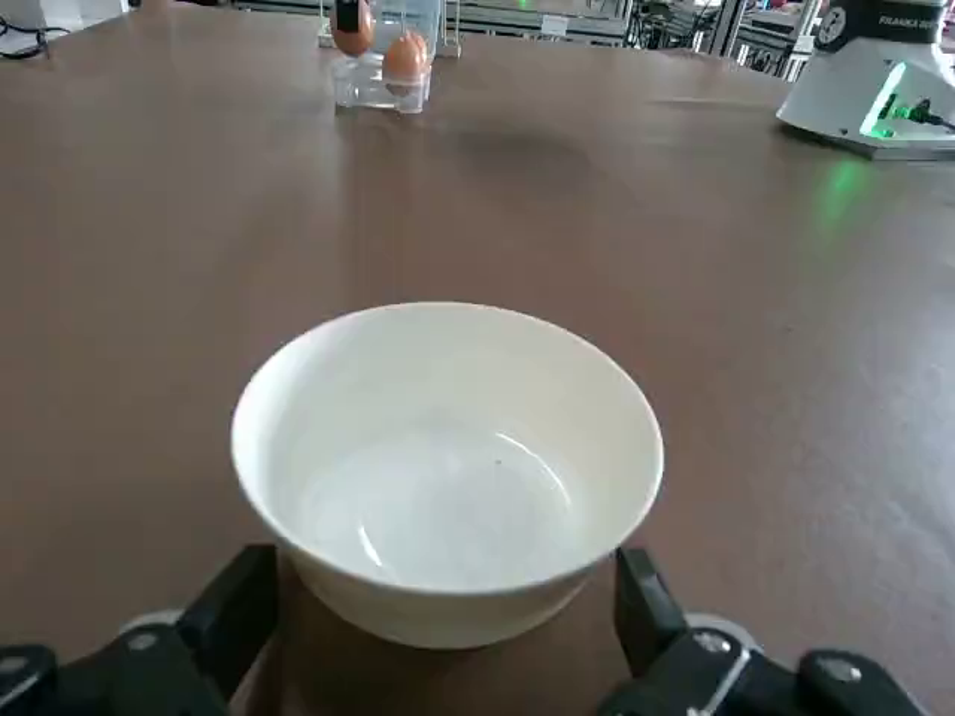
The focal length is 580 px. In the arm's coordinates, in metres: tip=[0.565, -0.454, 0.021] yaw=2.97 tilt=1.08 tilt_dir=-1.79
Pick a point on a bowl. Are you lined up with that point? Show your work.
Bowl: at (449, 464)
Spot straight below the gripper: (446, 586)
Error right in the image ≈ -0.002 m
Error up in the image ≈ 0.043 m
Image right, in the arm's axes = (cos(yaw), sin(yaw)) = (cos(2.97), sin(2.97)) = (-0.985, 0.171)
Image up, in the arm's axes = (-sin(yaw), cos(yaw)) = (-0.171, -0.985)
Move = error right * image right + error up * image up = -0.002 * (-0.985, 0.171) + 0.043 * (-0.171, -0.985) = (-0.005, -0.043) m
Target = tip + move = (0.565, -0.454) + (-0.005, -0.043) = (0.560, -0.497) m
Distance to move = sqrt((-0.005)^2 + (-0.043)^2) = 0.043 m
Lined up (within 0.02 m)? 0.043 >= 0.02, so no
